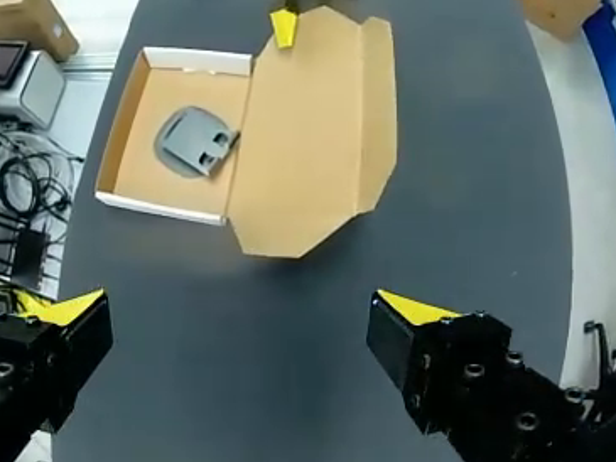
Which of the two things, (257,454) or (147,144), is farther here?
(147,144)

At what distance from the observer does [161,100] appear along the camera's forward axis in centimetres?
39.4

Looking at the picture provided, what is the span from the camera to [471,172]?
1.425ft

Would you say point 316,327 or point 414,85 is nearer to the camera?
point 316,327

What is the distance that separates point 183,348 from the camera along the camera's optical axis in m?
0.35

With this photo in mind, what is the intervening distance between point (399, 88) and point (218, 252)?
1.026 feet

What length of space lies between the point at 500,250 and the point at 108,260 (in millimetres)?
482

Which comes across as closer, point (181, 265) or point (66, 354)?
point (66, 354)

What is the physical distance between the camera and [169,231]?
1.219 feet

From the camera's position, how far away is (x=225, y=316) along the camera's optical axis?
0.37 meters

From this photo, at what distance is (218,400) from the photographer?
0.35 metres

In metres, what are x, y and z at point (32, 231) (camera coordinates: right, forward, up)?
(-0.895, 0.920, -0.037)

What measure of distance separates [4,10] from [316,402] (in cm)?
148.3

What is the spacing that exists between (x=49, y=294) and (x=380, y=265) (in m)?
1.06

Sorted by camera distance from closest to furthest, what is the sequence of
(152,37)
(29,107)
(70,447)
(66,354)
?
(66,354), (70,447), (152,37), (29,107)

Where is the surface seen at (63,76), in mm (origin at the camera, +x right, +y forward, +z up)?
(-892, 990, 552)

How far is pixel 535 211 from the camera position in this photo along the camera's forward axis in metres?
0.44

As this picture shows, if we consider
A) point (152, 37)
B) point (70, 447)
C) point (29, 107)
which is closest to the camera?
point (70, 447)

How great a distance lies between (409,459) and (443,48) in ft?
1.86

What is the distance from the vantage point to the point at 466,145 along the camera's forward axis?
0.44 meters

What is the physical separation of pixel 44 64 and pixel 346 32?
3.641 ft

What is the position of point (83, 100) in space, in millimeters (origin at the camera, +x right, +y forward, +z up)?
(-805, 1036, 460)

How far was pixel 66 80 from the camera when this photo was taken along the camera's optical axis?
1029 mm
